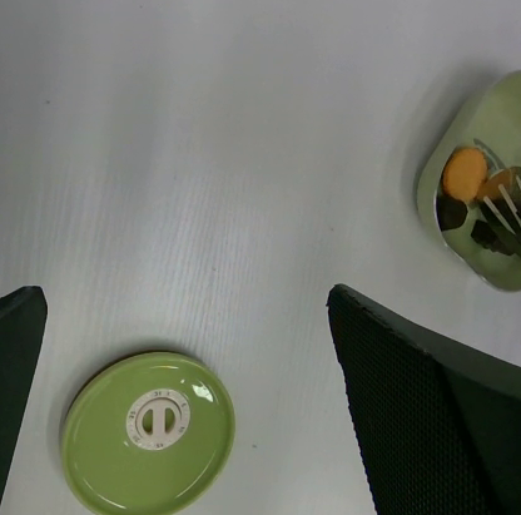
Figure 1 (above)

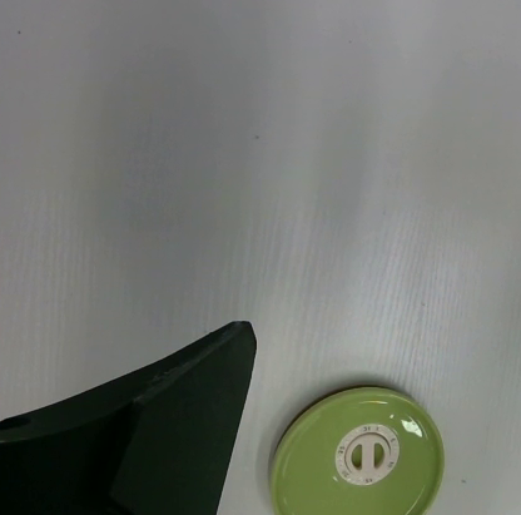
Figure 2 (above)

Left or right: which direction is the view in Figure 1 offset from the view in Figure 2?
right
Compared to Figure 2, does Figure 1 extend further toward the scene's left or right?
right
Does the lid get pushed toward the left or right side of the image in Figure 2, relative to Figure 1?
right
